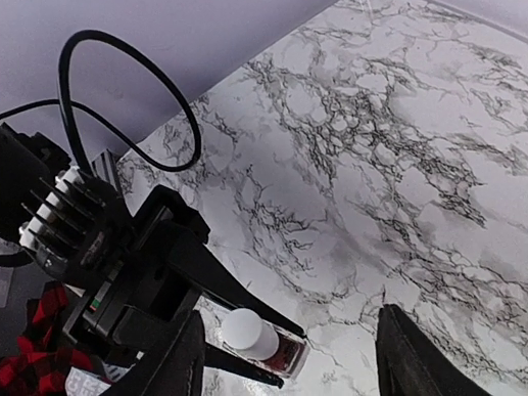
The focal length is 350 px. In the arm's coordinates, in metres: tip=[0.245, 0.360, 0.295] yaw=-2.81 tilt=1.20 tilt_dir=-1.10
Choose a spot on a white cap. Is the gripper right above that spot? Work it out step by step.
White cap: at (248, 335)
Where the gripper would land: (385, 374)
Gap right in the picture ~ -0.023 m
Gap up in the picture ~ 0.003 m
Picture right, in the arm's axes = (cos(yaw), sin(yaw)) = (cos(-2.81), sin(-2.81)) = (-0.946, -0.326)
Picture up, in the arm's axes = (-sin(yaw), cos(yaw)) = (0.326, -0.946)
Move = gap right * picture right + gap up * picture up = -0.023 * (-0.946, -0.326) + 0.003 * (0.326, -0.946) = (0.023, 0.005) m
Goal = tip + move = (0.245, 0.360) + (0.023, 0.005) = (0.268, 0.365) m
Length of the move = sqrt(0.023**2 + 0.005**2) = 0.024 m
Lined up (within 0.02 m)? 0.024 >= 0.02, so no
